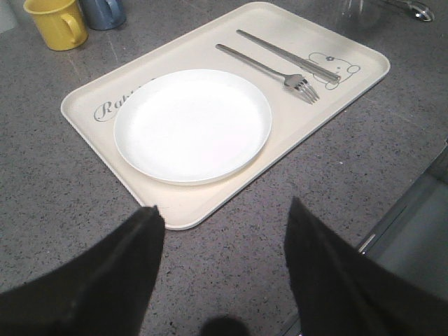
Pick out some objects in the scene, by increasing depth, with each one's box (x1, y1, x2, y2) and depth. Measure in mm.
1. white plate: [114, 69, 272, 185], 414 mm
2. silver fork: [216, 44, 319, 104], 444 mm
3. beige tray: [61, 2, 390, 230], 452 mm
4. silver knife: [237, 29, 340, 83], 467 mm
5. yellow mug: [24, 0, 88, 50], 511 mm

